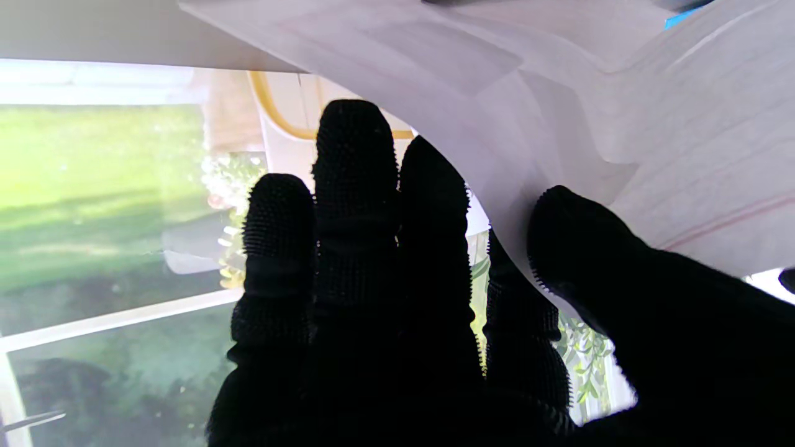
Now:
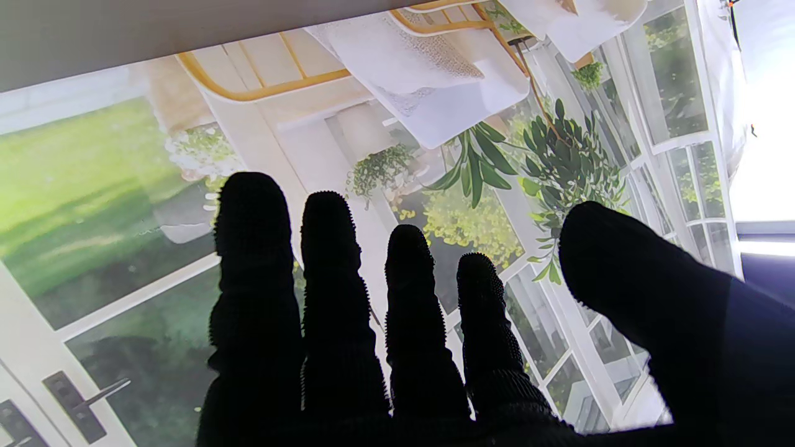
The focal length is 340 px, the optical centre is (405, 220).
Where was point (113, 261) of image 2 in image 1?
[98, 275]
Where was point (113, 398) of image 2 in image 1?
[38, 430]
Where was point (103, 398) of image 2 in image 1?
[26, 427]
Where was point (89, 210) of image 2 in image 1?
[93, 211]
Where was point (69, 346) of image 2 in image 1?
[10, 358]
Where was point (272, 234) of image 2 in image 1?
on the gripper
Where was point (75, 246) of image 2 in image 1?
[62, 246]
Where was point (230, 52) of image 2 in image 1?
[304, 87]
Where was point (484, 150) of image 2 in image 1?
hidden
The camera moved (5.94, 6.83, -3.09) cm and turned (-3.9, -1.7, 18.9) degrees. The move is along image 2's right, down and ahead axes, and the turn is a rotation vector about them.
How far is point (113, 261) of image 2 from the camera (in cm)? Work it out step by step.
Match in image 1: (98, 275)
Lens distortion: small
With the camera's turn undone = (98, 275) rotated by (3.9, 1.7, -18.9) degrees = (150, 341)
Parallax in y = 341 - 261 = 80 px
Pixels from centre = 341 - 220 = 121 px
Depth = (focal length × move down - pixels from centre × move ahead) / parallax = (340 × 6.83 - 121 × (-3.09)) / 80 = (2322.2 - (-373.89)) / 80 = 2696.09 / 80 = 33.7 cm
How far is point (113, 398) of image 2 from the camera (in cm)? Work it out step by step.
Match in image 1: (38, 430)
Lens distortion: too large to triangulate
Depth by eye ≈ 32.5 cm
